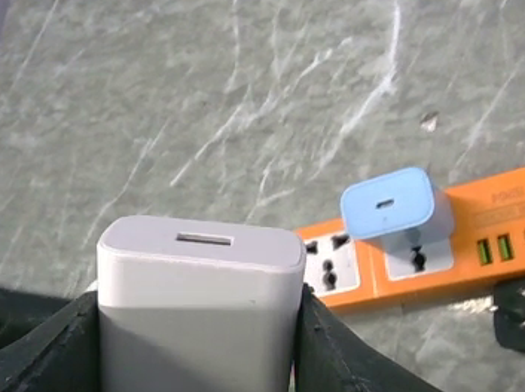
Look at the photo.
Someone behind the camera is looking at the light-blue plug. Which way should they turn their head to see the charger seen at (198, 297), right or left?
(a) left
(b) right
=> a
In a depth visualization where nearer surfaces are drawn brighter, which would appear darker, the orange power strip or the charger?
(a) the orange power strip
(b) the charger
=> a
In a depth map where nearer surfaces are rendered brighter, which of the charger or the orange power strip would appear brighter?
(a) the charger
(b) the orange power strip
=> a
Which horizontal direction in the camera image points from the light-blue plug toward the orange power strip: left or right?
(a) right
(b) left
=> a
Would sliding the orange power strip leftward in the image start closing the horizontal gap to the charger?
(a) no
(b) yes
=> b
